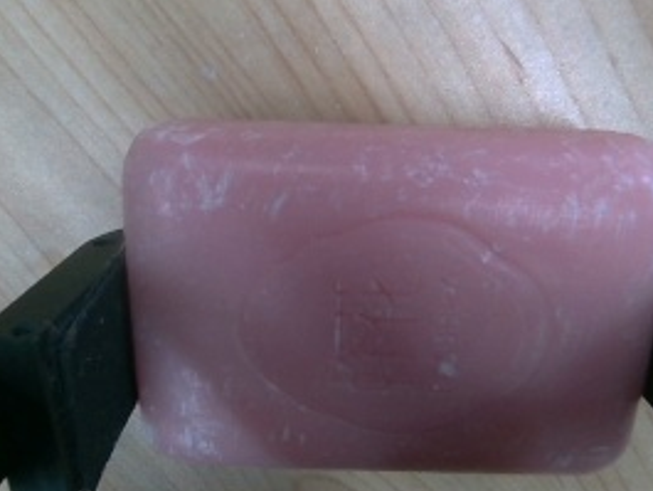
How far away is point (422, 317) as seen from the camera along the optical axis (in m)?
0.069

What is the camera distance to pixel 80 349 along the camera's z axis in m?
0.066

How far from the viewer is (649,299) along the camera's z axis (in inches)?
2.74

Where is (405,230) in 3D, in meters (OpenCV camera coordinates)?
(0.010, -0.002, 0.066)

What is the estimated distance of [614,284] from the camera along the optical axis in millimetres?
68

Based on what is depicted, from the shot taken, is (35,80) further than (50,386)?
Yes

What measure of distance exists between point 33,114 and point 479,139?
0.081 metres

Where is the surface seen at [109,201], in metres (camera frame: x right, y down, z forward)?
(-0.041, -0.008, 0.102)

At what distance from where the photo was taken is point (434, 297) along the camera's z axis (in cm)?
6.8

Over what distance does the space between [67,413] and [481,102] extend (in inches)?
3.06

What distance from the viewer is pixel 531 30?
0.288ft

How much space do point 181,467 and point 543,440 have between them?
76 mm

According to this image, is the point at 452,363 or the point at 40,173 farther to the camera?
the point at 40,173

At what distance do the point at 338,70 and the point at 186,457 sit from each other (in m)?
0.066

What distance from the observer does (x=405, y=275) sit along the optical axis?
0.220ft

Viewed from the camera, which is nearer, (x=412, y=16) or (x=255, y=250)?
(x=255, y=250)

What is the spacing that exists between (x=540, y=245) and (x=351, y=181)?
0.082 feet

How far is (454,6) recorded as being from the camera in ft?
0.289

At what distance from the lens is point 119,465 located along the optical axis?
116 mm

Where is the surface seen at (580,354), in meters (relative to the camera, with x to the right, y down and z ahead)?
(0.034, 0.015, 0.071)

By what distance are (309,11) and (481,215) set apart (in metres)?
0.050
